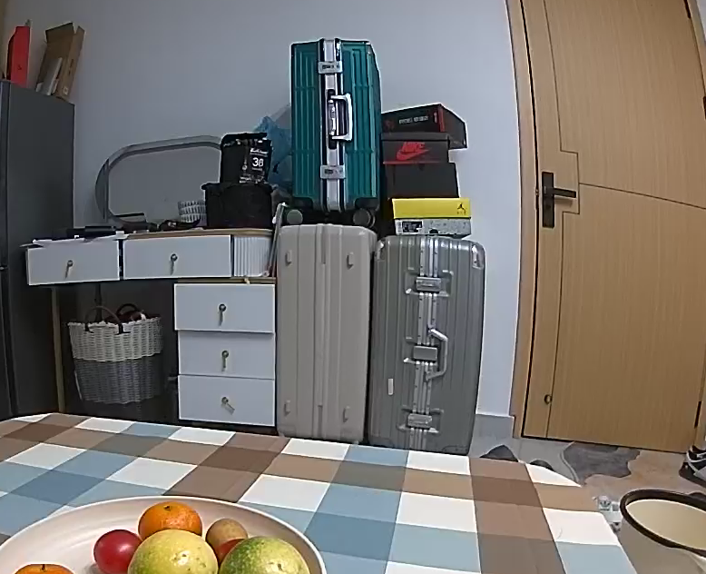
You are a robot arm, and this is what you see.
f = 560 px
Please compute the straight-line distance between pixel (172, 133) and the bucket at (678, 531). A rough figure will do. 229 centimetres.
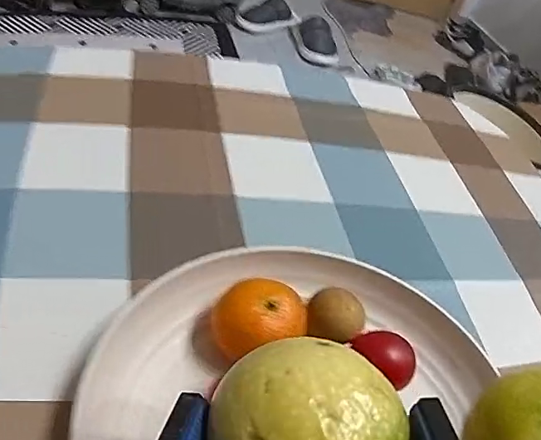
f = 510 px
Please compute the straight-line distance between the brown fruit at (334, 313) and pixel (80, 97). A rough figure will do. 24 centimetres.
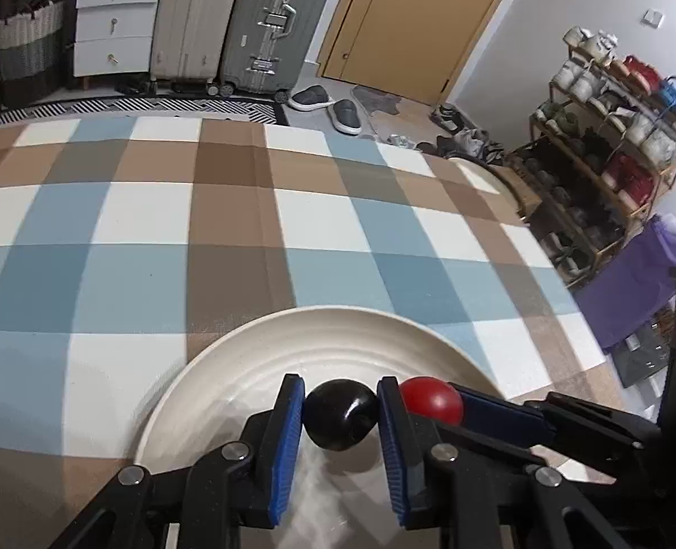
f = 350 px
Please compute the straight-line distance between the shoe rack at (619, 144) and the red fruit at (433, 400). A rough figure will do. 152 centimetres.
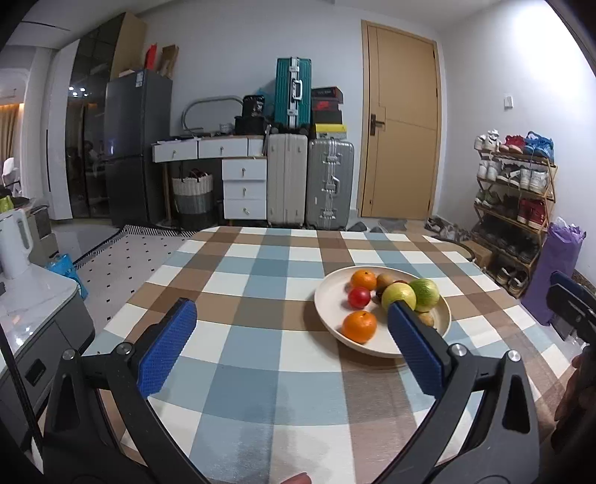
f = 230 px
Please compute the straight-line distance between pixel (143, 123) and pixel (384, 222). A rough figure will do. 247 centimetres.
